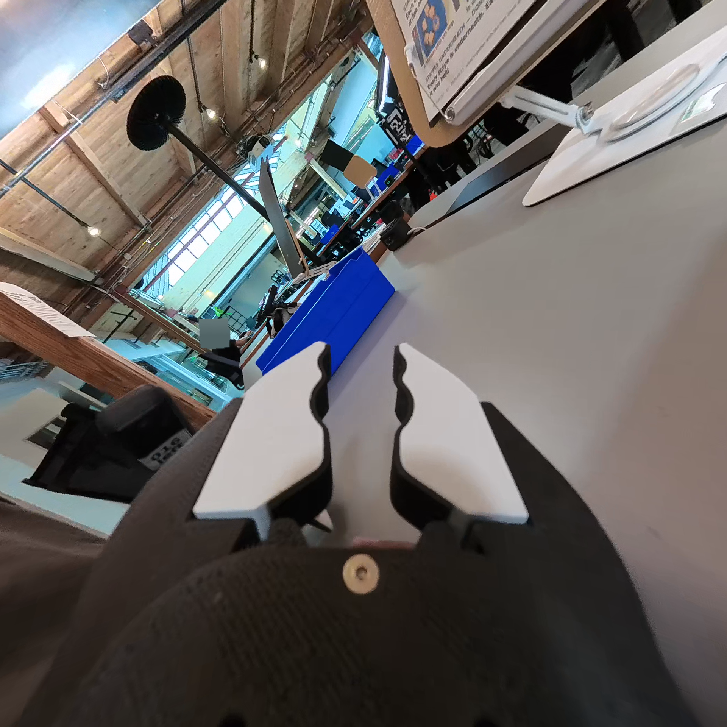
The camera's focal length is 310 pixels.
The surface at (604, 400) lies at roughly 0.163 metres from the camera.
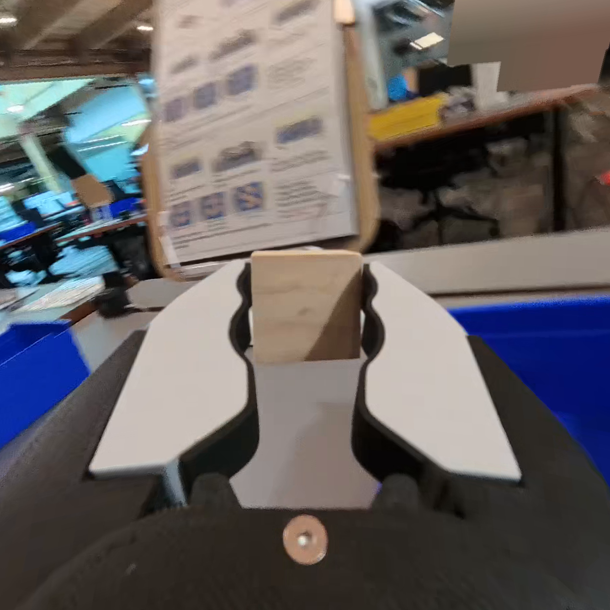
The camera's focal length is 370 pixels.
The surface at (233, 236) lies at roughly 0.461 metres from the camera.
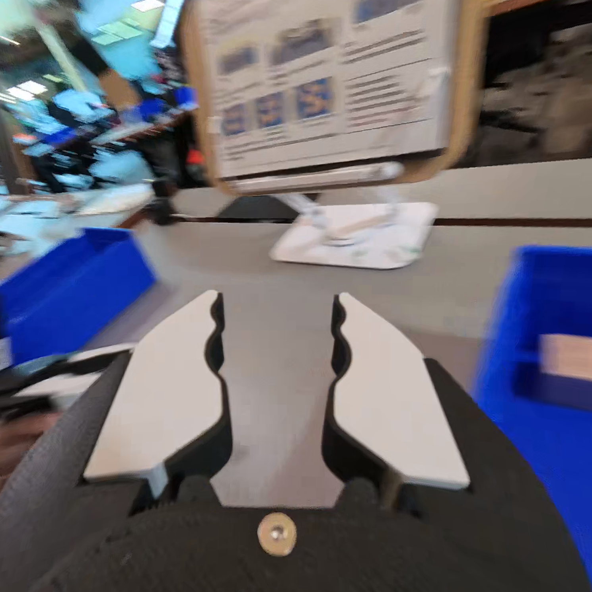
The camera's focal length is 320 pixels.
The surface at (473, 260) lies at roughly 0.408 metres from the camera.
